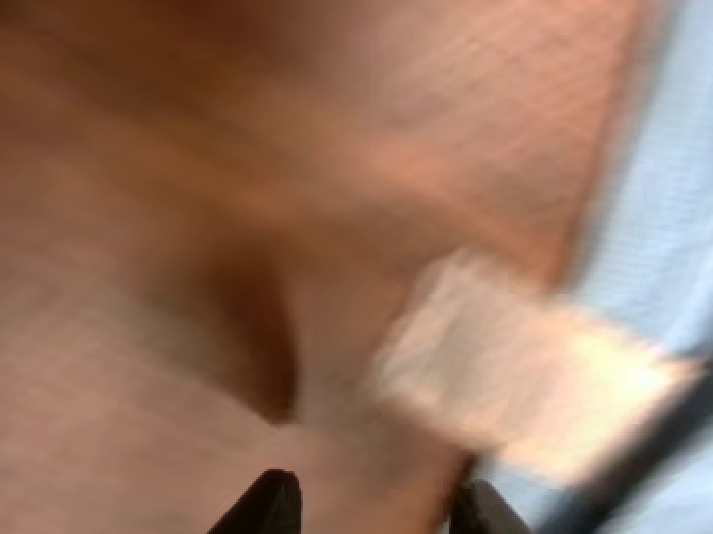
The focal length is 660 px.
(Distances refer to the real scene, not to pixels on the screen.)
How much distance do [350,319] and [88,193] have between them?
0.041 meters

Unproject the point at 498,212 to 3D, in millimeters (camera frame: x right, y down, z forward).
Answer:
(21, -8, 97)

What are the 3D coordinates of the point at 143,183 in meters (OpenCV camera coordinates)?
(-0.029, -0.011, 0.090)

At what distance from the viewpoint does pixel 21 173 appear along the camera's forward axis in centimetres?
8.8

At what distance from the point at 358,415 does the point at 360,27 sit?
0.196ft

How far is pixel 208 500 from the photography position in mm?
112

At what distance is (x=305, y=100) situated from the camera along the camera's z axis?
8.8cm

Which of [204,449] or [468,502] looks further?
[204,449]

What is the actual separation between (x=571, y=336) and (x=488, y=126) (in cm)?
3.8

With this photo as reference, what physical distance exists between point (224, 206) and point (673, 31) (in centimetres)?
6.7

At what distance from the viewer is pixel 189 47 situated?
0.276 feet

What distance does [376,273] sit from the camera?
99 millimetres

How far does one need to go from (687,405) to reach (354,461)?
0.195ft

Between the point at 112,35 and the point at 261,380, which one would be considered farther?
the point at 261,380

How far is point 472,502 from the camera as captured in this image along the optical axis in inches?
3.34

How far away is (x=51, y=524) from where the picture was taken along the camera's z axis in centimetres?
11.0

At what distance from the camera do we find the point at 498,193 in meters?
0.096

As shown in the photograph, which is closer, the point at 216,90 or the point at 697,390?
the point at 216,90

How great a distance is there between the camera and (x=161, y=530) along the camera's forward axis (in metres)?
0.113

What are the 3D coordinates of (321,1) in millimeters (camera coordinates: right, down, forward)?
(-4, -34, 84)

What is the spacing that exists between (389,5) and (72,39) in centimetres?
4.0
